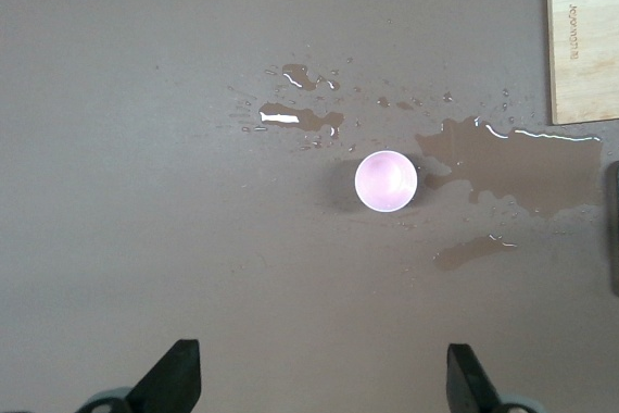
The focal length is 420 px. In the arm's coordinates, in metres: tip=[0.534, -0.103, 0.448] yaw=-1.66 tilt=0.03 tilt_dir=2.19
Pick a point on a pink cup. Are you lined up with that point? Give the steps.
Pink cup: pixel (384, 176)
Spot straight below the gripper: (351, 217)
Offset right in the picture ≈ 0.046 m
Offset up in the picture ≈ 0.060 m
Picture right, in the arm's axes = (cos(yaw), sin(yaw)) = (cos(-1.66), sin(-1.66)) = (-0.089, -0.996)
Picture up, in the arm's axes = (-sin(yaw), cos(yaw)) = (0.996, -0.089)
Move = offset right × picture right + offset up × picture up = 0.046 × (-0.089, -0.996) + 0.060 × (0.996, -0.089) = (0.056, -0.051) m
Target = tip + move = (0.534, -0.103) + (0.056, -0.051) = (0.590, -0.154) m
Length of the move = √(0.056² + (-0.051)²) = 0.076 m
Lined up (within 0.02 m)? 0.076 ≥ 0.02, so no
